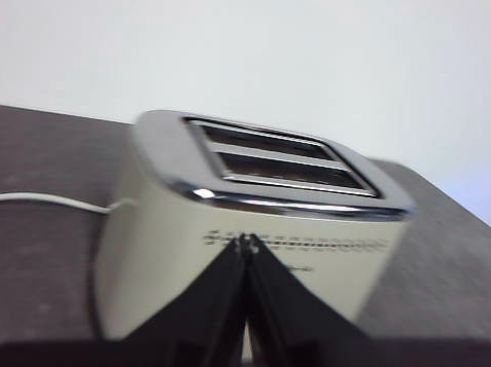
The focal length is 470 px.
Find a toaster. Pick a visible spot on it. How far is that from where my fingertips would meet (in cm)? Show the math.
Where the fingertips would meet: at (245, 250), depth ≈ 13.3 cm
Toaster: at (204, 181), depth ≈ 32.2 cm
Forward = object depth - fingertip depth = 32.2 - 13.3 = 18.9 cm
Right of the fingertips ≈ -2.8 cm
Down from the fingertips ≈ -0.9 cm
Total distance = sqrt(forward^2 + right^2 + down^2) = sqrt(18.9^2 + (-2.8)^2 + (-0.9)^2) = 19.1 cm
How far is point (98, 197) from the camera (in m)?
0.595
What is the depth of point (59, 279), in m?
0.449
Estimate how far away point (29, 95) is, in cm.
75.4
